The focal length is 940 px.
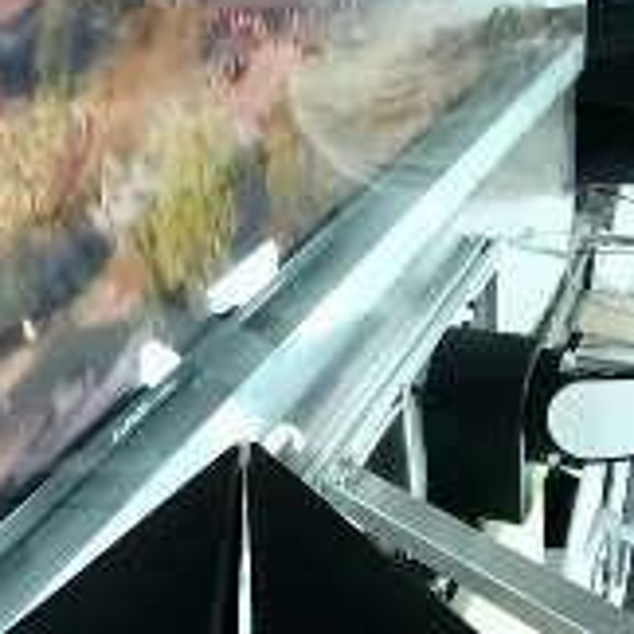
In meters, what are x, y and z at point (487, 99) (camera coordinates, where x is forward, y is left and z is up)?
(0.797, -0.140, 0.180)

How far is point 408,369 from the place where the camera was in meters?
0.64

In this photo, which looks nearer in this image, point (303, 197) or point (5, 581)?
point (5, 581)

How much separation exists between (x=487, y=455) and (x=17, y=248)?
0.42m

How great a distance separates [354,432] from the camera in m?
0.58

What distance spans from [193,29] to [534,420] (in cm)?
37.0

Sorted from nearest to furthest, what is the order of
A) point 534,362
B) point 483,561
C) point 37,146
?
point 37,146
point 483,561
point 534,362

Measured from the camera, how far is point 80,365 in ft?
1.22

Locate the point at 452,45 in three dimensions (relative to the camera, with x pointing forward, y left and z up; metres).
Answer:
(0.702, -0.098, 0.199)

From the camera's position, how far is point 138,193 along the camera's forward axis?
0.39 m

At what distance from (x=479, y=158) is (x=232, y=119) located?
381 millimetres

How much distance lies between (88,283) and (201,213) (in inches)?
3.30

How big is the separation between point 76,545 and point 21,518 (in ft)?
0.11

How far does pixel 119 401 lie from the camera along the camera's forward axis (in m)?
0.40

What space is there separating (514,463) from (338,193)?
232 millimetres

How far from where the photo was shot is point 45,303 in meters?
0.34

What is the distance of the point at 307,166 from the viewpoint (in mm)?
524

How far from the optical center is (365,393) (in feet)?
2.00

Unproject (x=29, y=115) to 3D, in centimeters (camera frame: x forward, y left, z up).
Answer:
(32.1, 10.0, 7.0)

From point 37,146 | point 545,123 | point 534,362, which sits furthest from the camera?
point 545,123

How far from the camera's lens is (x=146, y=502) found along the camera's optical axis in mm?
413

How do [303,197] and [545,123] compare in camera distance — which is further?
[545,123]

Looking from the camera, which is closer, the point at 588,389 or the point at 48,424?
the point at 48,424
